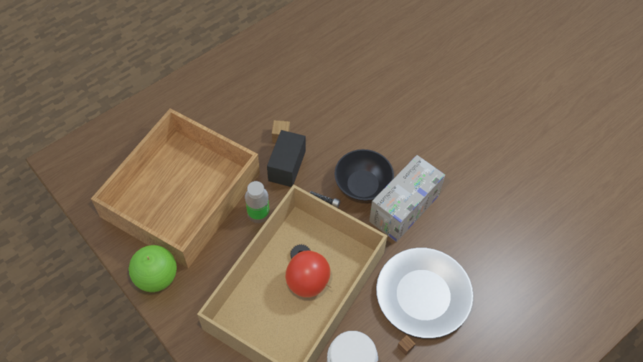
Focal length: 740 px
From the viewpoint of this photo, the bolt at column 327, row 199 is 4.7 ft away.
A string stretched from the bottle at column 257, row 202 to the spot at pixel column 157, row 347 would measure 3.0 ft.
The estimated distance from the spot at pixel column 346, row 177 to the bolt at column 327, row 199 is 0.2 ft.
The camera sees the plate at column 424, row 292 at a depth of 4.4 ft.
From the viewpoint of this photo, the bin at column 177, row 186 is 4.8 ft away.
